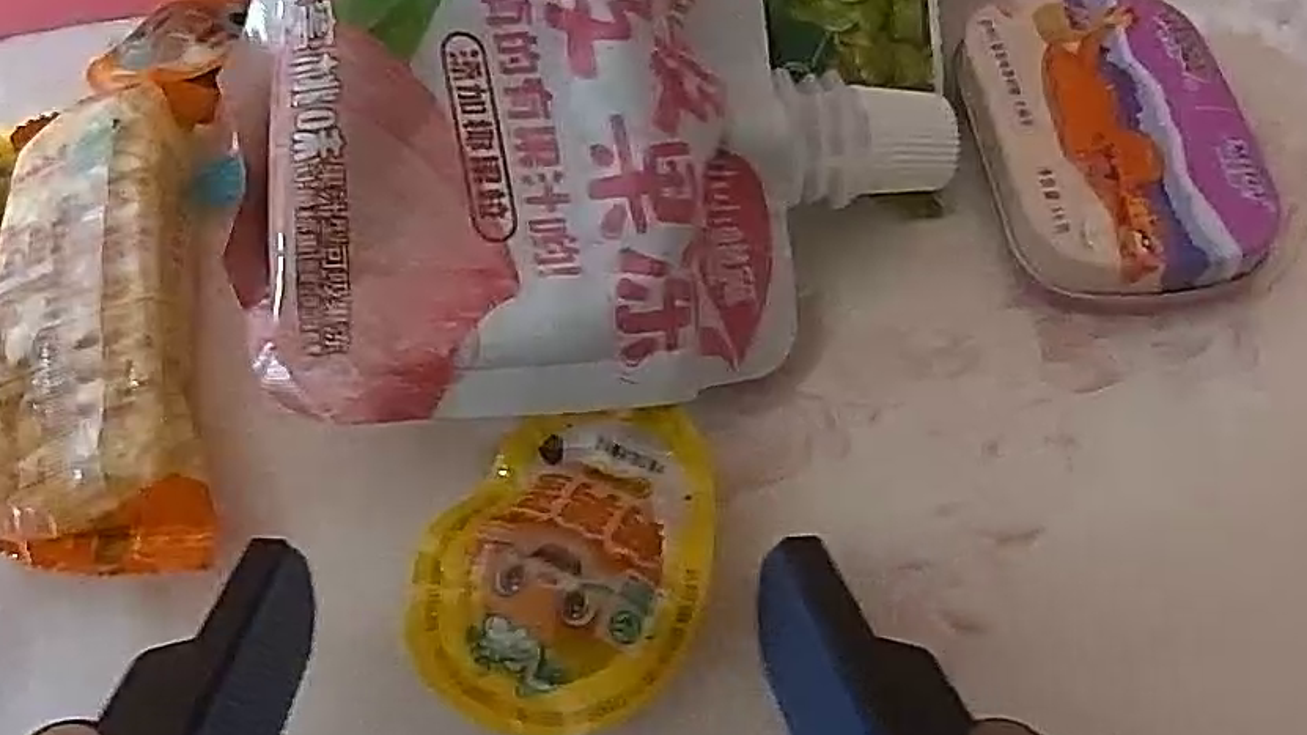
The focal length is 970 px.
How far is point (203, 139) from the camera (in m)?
0.18
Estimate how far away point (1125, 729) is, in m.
0.10
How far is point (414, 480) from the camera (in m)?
0.14
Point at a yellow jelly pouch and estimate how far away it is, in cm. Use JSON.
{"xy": [559, 589], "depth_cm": 11.2}
